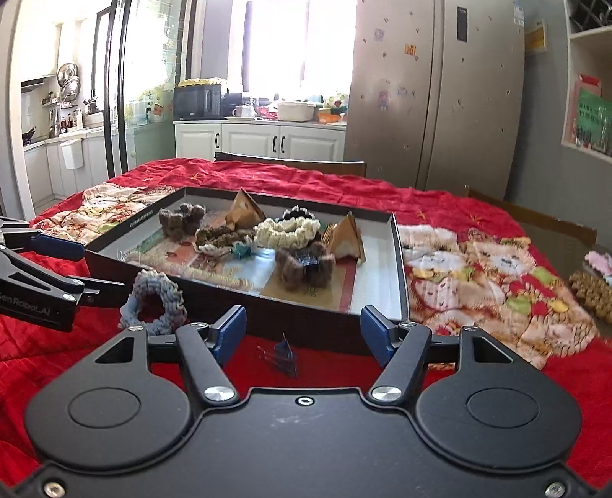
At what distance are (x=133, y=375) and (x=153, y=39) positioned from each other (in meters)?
2.525

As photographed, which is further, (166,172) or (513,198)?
(513,198)

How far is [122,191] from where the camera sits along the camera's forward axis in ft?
1.642

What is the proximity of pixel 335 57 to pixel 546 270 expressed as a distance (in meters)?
2.147

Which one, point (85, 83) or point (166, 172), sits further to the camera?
point (85, 83)

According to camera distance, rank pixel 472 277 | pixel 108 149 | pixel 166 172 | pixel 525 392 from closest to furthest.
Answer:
pixel 525 392 → pixel 472 277 → pixel 166 172 → pixel 108 149

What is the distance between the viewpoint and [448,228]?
427mm

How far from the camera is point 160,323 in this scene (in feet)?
0.665

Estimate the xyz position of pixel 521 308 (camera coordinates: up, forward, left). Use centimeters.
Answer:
(-7.7, 25.0, -25.0)

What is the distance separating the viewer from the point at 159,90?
1.852 m

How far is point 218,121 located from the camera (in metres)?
1.854

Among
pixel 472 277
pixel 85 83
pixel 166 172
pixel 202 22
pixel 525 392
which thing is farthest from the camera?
pixel 85 83

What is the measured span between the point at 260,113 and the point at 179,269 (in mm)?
1916

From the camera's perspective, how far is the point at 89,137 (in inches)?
79.41

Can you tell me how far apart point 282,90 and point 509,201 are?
1850mm

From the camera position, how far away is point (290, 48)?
76.31 inches

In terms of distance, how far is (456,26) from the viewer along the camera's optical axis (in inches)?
37.08

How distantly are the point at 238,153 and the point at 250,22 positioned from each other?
4.119 ft

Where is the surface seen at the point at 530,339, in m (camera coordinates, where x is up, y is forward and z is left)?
(-0.100, 0.207, -0.229)

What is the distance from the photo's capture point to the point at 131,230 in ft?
1.031

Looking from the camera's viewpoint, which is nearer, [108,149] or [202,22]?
[108,149]

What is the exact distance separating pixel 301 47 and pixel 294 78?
0.279 metres

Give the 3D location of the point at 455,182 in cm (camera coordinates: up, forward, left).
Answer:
(29.9, 129.5, -77.4)
